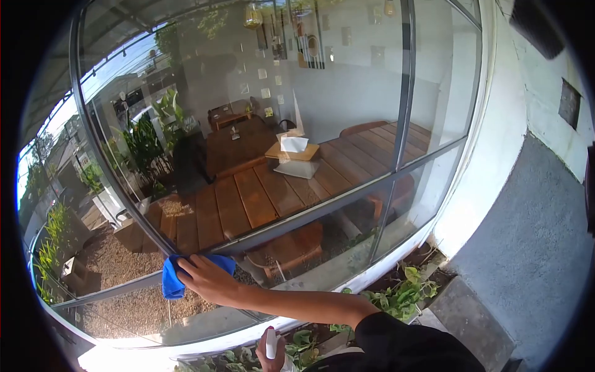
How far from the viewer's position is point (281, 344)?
37.4 centimetres

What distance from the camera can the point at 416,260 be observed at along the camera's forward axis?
1275 millimetres

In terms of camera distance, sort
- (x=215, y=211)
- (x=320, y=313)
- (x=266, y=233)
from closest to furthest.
(x=320, y=313), (x=266, y=233), (x=215, y=211)

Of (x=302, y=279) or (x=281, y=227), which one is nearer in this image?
(x=281, y=227)

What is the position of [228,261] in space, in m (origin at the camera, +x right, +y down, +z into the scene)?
(-0.175, 0.158, 0.366)

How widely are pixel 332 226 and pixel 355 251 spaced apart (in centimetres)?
88.9

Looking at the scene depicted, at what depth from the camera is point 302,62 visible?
6.535ft

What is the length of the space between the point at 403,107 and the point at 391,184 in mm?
235

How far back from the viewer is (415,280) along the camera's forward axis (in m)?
1.01

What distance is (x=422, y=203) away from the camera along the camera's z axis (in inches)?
45.00

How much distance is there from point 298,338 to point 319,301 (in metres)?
0.90

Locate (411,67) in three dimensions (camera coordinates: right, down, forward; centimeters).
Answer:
(23.1, -27.3, 31.8)

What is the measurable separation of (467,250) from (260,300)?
1.45m

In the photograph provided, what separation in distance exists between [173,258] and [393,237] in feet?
4.56

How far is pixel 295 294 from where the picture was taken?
12.10 inches

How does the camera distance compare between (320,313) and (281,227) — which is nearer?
(320,313)

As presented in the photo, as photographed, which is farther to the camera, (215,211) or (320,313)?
(215,211)

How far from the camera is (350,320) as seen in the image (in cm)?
28.9

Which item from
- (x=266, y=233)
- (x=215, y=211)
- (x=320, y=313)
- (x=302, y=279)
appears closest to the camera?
(x=320, y=313)

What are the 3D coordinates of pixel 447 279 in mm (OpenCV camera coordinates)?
(1213, 793, 1193)

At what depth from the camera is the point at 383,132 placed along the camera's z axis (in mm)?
1028

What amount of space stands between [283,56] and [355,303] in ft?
9.98

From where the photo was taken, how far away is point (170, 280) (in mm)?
272
